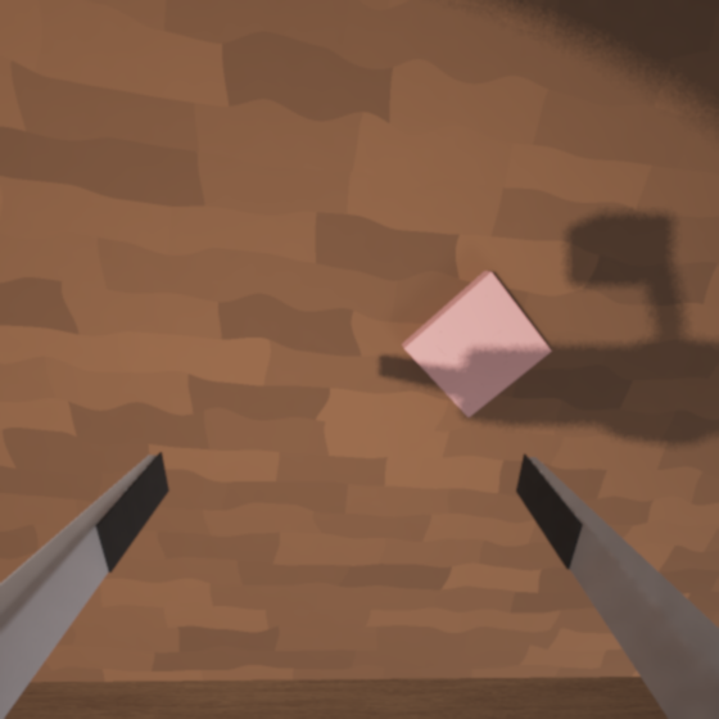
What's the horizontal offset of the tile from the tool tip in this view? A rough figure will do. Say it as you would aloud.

right: eight centimetres

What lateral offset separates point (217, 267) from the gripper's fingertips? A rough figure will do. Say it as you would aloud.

left: eight centimetres

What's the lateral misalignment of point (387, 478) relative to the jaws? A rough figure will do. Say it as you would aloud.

right: three centimetres

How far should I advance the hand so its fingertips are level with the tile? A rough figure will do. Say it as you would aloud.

twelve centimetres

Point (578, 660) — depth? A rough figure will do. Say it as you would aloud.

thirty-five centimetres

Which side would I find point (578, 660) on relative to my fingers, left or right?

right

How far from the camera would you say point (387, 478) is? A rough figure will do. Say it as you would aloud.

twenty-six centimetres

